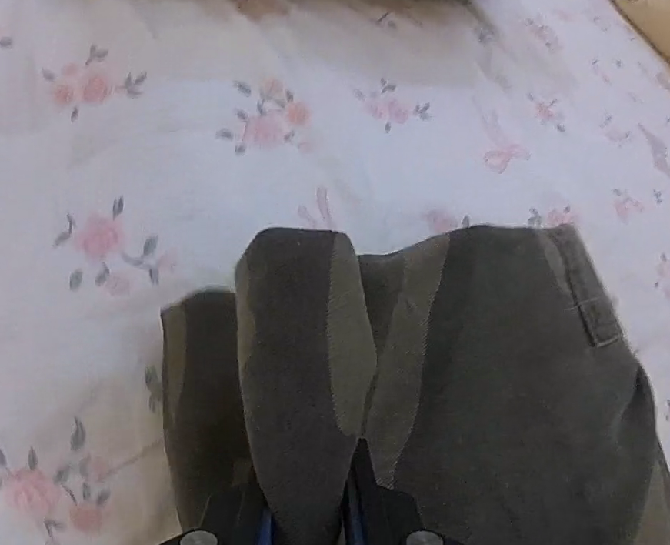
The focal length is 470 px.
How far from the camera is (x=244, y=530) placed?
7.7 centimetres

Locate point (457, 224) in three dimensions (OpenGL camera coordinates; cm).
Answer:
(7.1, 2.9, -27.0)

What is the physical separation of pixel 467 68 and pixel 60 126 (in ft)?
0.916

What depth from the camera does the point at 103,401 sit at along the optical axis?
168 millimetres

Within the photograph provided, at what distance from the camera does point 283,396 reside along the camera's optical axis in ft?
0.331

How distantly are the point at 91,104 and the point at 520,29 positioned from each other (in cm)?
36.5

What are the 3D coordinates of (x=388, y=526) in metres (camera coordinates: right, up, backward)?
(0.011, -0.047, -0.079)

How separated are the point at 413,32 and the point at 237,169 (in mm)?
189

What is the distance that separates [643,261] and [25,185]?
423 millimetres

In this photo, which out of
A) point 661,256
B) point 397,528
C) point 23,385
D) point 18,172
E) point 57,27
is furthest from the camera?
point 661,256

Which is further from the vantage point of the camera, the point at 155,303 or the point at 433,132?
the point at 433,132

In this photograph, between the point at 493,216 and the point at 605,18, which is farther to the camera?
the point at 605,18

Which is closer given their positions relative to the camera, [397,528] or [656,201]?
[397,528]

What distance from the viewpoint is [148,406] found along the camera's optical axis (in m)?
0.174

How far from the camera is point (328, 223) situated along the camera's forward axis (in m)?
0.237

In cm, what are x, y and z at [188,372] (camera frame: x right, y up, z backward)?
(-5.3, -3.5, -16.3)

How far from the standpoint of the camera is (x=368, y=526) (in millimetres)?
78

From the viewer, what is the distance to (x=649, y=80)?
47.9 cm

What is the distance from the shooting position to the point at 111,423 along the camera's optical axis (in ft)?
0.544

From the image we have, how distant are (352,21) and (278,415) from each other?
0.287 meters

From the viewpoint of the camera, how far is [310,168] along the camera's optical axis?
24.6 cm

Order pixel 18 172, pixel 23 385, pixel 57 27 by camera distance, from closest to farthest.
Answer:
pixel 23 385, pixel 18 172, pixel 57 27

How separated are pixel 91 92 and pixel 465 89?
0.246m
